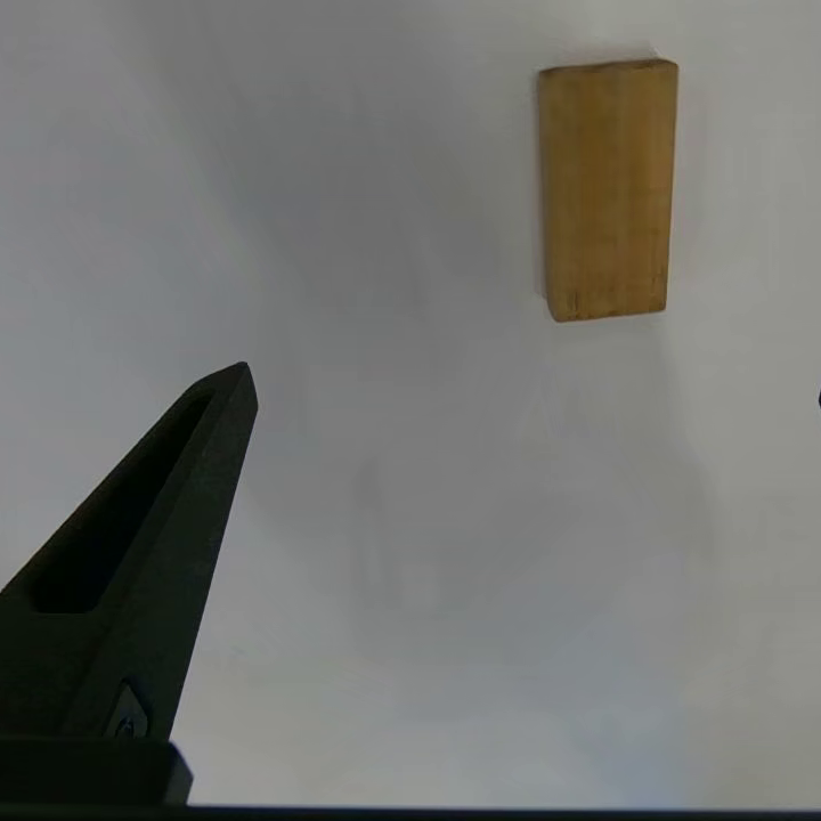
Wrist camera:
**Question:** Guess the length of the rectangular block. Roughly is fine.
**Answer:** About 7cm.

**Question:** How wide do my fingers need to spread to hold the rectangular block? Roughly is fine.
**Answer:** About 3cm.

**Question:** What is the distance between the camera and the rectangular block? Roughly is fine.
**Answer:** About 18cm.

